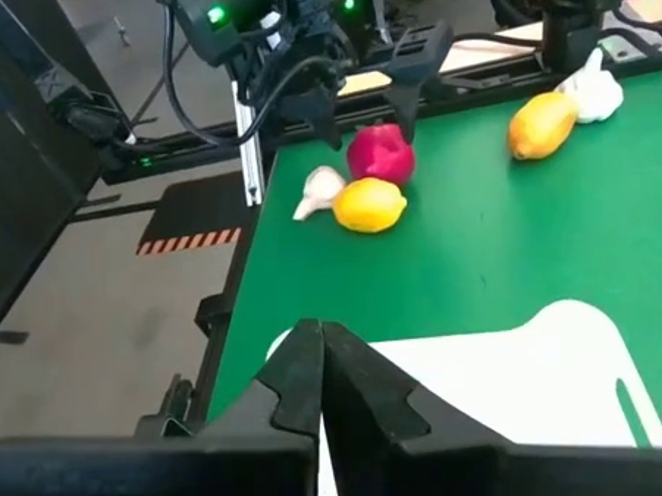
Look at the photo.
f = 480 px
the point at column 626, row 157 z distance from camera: 46.6 cm
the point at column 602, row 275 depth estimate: 38.4 cm
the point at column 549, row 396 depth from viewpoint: 32.2 cm
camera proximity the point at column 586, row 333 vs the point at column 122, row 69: The point at column 586, row 333
